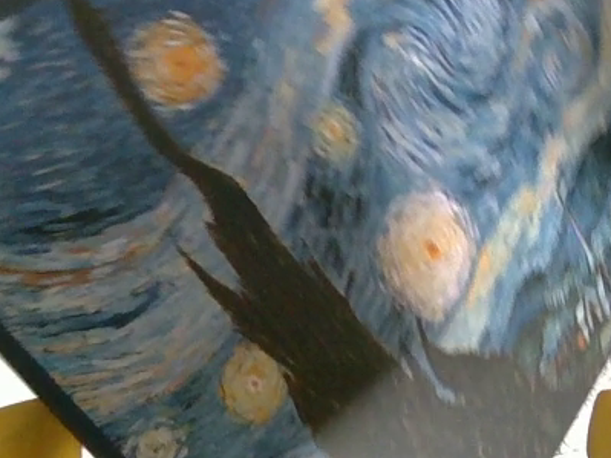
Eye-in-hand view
what is the distance from camera to the surface at column 582, row 339 minus the distance to the surface at column 303, row 16
Reply in plain English.
By about 0.041 meters.
checking depth order, the surface at column 137, row 158 or the surface at column 610, row 63 nearer the camera? Reply in plain English.
The surface at column 137, row 158 is the nearer one.
What is the distance between the surface at column 582, row 339 and the surface at column 107, row 261, measured point to point? Reply in plain English.
Somewhere around 0.106 meters.
Report the depth value at the surface at column 107, row 261. Reply in plain English.
Approximately 0.077 meters.
Tell me if the surface at column 187, row 282 is nearer to the camera than 0.1 meters. Write 1 for yes and 0 for no.
1
Can you tell how far the surface at column 412, row 0 is from the camera? Reply in plain English.
Approximately 0.105 meters.
Measure the straight-line distance from the surface at column 303, row 16 to the surface at column 137, row 158. Reply in plain English.
They're about 0.035 meters apart.
